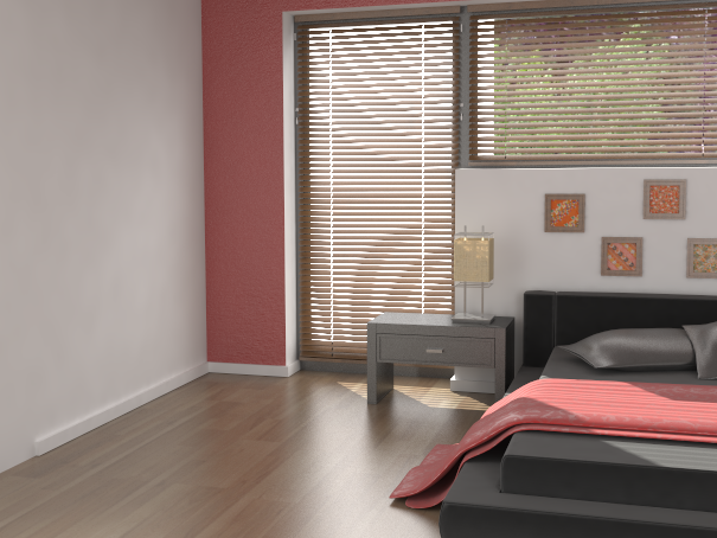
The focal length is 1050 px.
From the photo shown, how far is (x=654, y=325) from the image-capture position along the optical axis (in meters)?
5.31

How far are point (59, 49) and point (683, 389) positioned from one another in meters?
2.98

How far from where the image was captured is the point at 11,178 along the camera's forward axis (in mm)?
4204

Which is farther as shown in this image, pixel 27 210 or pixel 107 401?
pixel 107 401

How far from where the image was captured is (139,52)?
5293 mm

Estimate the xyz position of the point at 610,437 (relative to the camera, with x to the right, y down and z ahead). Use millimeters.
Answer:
(847, 569, 3637)

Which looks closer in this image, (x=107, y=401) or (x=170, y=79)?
(x=107, y=401)

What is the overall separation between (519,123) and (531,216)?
0.58 m

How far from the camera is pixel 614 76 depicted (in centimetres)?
569

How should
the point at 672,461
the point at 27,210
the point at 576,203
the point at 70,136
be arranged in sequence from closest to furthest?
the point at 672,461 < the point at 27,210 < the point at 70,136 < the point at 576,203

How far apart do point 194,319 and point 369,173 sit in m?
1.32

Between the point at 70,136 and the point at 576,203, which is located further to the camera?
the point at 576,203

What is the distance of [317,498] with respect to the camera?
3928 mm

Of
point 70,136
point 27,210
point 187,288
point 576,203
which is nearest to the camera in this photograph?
point 27,210

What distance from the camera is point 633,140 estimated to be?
572 cm

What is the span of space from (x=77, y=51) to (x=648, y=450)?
9.75 feet

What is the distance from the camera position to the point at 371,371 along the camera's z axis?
544 cm

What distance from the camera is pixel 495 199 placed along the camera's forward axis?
563 centimetres

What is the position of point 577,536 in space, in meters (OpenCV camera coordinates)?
(0.65, 0.80, 3.22)

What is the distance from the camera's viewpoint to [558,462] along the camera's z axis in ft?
11.1

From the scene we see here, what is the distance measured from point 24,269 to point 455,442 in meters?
2.03

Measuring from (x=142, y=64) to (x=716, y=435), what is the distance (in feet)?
10.8

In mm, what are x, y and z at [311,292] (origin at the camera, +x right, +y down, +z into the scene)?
(-282, 137, 6226)
